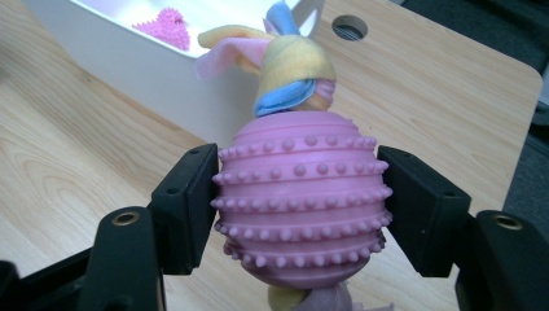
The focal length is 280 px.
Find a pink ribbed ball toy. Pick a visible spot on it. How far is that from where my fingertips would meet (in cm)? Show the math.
Where the fingertips would meet: at (296, 171), depth ≈ 11.2 cm
Pink ribbed ball toy: at (303, 192), depth ≈ 7.1 cm
Forward = object depth - fingertip depth = 7.1 - 11.2 = -4.1 cm
Right of the fingertips ≈ -0.1 cm
Down from the fingertips ≈ 0.3 cm
Total distance = √(forward² + right² + down²) = √((-4.1)² + (-0.1)² + 0.3²) = 4.1 cm
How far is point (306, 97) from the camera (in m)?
0.09
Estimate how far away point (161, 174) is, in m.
0.29
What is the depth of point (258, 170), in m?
0.07
